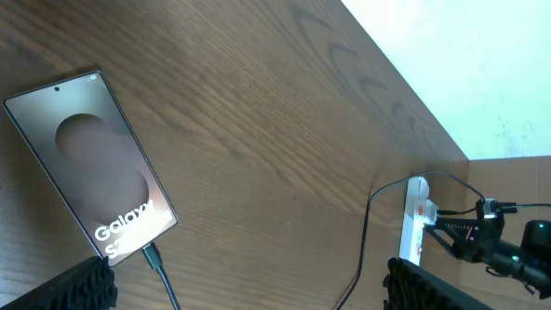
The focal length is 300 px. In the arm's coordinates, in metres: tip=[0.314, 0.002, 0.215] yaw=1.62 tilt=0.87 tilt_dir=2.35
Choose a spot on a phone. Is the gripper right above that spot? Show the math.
Phone: at (68, 117)
Going straight down, the gripper lands at: (87, 221)
Error right in the image ~ -0.019 m
Error up in the image ~ 0.086 m
Image right, in the arm's axes = (cos(yaw), sin(yaw)) = (cos(1.62), sin(1.62)) = (-0.049, 0.999)
Image up, in the arm's axes = (-sin(yaw), cos(yaw)) = (-0.999, -0.049)
Move = error right * image right + error up * image up = -0.019 * (-0.049, 0.999) + 0.086 * (-0.999, -0.049) = (-0.085, -0.023) m
Goal = tip + move = (0.314, 0.002) + (-0.085, -0.023) = (0.229, -0.021) m
Distance to move = sqrt((-0.085)**2 + (-0.023)**2) = 0.088 m
Lined up (within 0.02 m)? 0.088 >= 0.02, so no
